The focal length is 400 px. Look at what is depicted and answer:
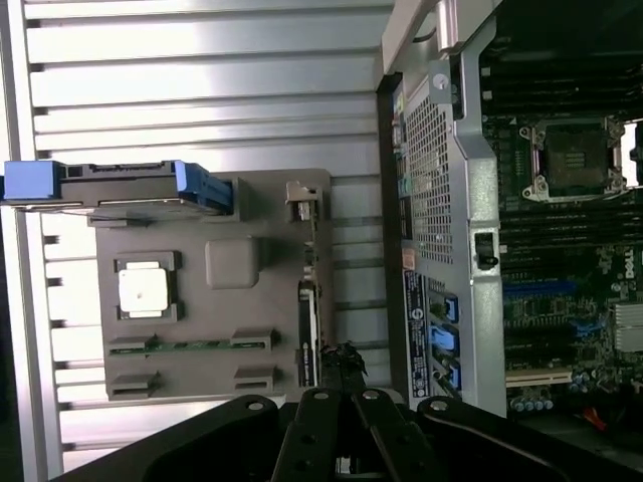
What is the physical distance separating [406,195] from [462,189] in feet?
0.400

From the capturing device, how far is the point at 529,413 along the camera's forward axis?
1.197 ft

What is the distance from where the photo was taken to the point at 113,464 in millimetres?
75

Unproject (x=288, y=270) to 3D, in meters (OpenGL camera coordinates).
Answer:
(-0.030, -0.023, -0.371)

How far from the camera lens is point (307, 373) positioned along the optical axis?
30.0 cm

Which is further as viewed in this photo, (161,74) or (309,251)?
(161,74)

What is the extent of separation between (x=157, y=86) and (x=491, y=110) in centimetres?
31.0

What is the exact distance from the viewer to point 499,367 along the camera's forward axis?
0.213 m

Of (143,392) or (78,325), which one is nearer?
(143,392)

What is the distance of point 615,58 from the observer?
0.356m

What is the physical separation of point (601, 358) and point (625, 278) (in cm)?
7.9

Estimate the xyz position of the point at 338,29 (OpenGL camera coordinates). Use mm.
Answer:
(16, 203, -369)

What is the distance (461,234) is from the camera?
22.0cm

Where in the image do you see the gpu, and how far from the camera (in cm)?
(308, 321), 29.8 cm

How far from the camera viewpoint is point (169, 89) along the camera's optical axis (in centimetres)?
36.9

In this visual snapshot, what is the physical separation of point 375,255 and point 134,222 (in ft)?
0.717

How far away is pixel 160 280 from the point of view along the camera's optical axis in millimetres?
350

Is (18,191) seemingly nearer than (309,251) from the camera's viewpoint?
Yes
